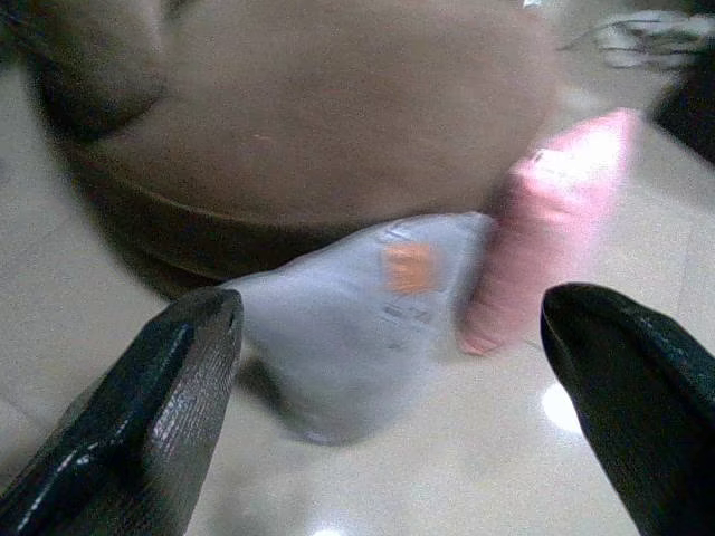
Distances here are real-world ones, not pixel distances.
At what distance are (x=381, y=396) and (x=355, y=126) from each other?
329 millimetres

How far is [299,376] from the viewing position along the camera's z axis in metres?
0.484

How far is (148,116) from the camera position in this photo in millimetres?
529

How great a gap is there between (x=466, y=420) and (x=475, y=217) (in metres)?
0.419

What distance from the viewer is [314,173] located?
503 millimetres

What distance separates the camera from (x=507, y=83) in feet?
2.068

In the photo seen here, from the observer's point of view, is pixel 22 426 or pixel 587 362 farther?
pixel 22 426

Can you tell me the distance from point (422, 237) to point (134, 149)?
34.1cm

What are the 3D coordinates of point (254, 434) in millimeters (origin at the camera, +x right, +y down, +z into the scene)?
(-159, 268, 701)

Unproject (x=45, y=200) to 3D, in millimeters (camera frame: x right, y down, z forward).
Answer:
(-622, -125, 901)

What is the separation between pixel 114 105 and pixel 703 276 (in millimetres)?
1169

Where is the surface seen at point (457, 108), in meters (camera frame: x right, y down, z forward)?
(0.128, -0.196, 0.573)

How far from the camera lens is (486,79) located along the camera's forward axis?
616 mm

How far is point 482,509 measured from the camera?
680mm

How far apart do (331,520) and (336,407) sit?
0.226m

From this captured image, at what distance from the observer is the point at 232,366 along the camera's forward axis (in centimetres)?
10.1

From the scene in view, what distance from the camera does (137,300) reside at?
81.9 cm

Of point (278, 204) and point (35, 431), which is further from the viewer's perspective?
point (35, 431)

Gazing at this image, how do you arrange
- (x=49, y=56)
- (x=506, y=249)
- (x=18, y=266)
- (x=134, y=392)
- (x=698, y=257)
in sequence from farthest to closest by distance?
(x=698, y=257)
(x=18, y=266)
(x=506, y=249)
(x=49, y=56)
(x=134, y=392)

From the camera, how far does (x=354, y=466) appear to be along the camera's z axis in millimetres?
693

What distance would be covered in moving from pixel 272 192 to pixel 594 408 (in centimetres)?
44.6

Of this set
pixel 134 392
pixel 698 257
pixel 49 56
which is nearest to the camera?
pixel 134 392
